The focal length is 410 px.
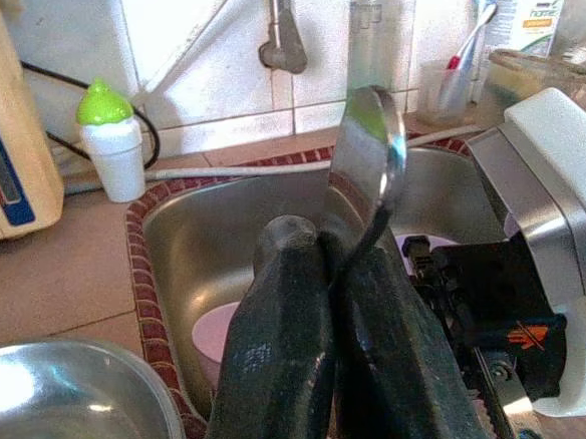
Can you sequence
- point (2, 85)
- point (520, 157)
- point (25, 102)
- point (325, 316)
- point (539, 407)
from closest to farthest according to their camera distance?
point (325, 316)
point (520, 157)
point (539, 407)
point (2, 85)
point (25, 102)

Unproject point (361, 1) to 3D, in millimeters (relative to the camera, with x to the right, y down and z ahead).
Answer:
(85, -270, 491)

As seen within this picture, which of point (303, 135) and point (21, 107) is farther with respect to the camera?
point (303, 135)

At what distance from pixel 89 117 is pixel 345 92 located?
0.35 meters

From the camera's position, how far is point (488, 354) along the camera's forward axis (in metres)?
0.12

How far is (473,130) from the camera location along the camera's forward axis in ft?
1.79

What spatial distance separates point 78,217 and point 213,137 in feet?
0.66

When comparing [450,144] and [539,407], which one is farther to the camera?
[450,144]

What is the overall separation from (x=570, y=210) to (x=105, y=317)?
27.0 cm

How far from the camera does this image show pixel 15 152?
29.5 cm

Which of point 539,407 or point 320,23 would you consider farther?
point 320,23

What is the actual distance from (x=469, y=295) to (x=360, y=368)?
78mm

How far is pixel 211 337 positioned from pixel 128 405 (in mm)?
148

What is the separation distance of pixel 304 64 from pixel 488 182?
391 mm

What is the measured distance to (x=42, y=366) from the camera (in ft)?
0.69

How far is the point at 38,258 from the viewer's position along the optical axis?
0.33 m

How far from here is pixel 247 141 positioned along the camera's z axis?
544mm

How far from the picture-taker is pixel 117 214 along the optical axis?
388mm

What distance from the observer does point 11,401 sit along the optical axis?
20.6 centimetres

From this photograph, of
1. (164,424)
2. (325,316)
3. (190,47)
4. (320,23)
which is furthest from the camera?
(320,23)

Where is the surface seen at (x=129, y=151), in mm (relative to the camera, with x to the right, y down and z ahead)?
(-157, -65, 384)

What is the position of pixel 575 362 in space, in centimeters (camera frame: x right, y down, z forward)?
(8.3, 4.2, 11.9)

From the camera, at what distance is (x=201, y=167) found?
0.48 metres
